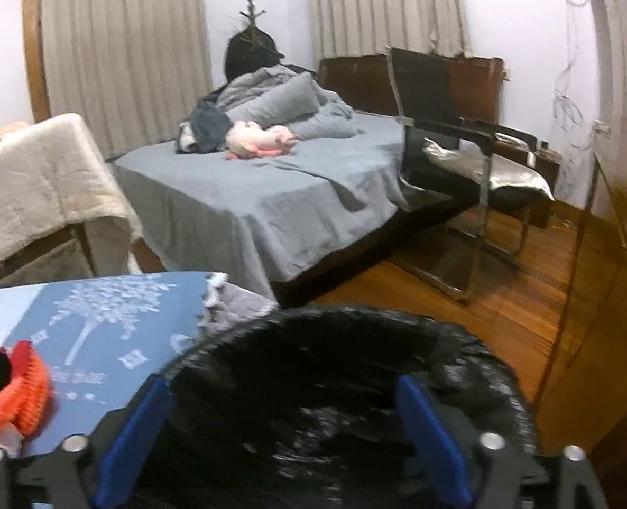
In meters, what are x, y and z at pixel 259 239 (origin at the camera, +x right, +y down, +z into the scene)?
(-0.145, -0.041, 0.875)

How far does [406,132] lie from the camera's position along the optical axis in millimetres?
1171

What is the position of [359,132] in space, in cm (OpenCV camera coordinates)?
(26.2, -67.2, 169.1)

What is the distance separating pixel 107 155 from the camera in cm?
220.4

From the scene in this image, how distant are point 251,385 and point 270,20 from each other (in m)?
3.51

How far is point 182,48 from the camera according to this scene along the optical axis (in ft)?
7.59

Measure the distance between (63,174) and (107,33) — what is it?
2285mm

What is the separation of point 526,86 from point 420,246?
61.51 inches

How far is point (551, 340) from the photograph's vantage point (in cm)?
94.5

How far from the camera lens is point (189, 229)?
113.2 centimetres

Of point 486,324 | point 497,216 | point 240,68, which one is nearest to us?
point 486,324

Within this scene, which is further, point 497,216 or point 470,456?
point 497,216

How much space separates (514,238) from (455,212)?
0.40 m

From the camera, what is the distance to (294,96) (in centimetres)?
154.3

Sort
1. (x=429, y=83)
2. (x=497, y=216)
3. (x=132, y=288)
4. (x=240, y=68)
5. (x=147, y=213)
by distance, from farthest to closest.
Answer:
(x=240, y=68) → (x=497, y=216) → (x=147, y=213) → (x=429, y=83) → (x=132, y=288)

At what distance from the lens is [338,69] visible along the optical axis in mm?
2766

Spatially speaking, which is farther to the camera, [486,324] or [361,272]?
[361,272]

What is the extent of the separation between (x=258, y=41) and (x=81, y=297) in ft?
10.11

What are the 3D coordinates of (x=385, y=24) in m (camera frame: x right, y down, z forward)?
(0.650, -1.962, 2.200)

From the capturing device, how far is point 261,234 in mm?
873

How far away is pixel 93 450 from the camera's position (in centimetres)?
5.8

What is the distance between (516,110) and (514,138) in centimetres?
88.2

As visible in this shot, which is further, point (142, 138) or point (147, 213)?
point (142, 138)
